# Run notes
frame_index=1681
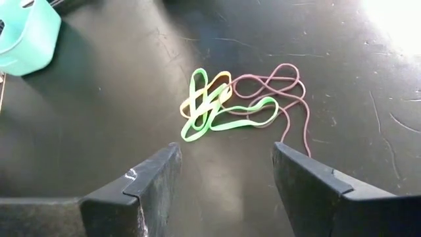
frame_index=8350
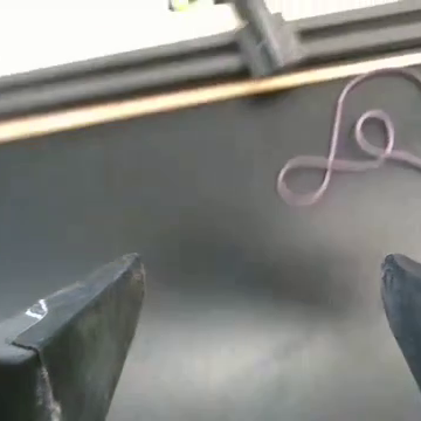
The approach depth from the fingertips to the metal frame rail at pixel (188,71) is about 10.5 cm.
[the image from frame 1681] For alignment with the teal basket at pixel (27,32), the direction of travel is left.
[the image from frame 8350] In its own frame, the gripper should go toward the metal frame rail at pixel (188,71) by 3.4 cm left and 5.3 cm up.
